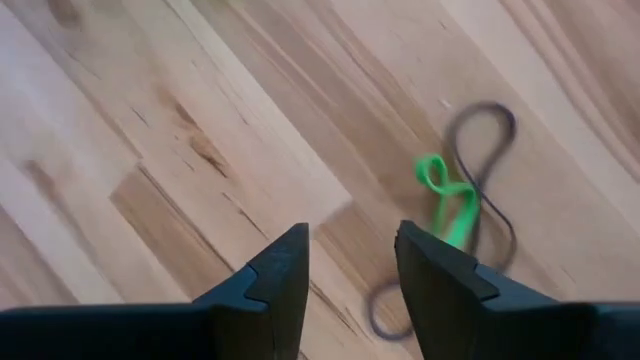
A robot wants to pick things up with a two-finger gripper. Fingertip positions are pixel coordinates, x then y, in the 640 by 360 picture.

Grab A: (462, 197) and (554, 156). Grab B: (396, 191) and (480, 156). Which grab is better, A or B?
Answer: B

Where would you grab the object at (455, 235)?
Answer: [[418, 127], [460, 272]]

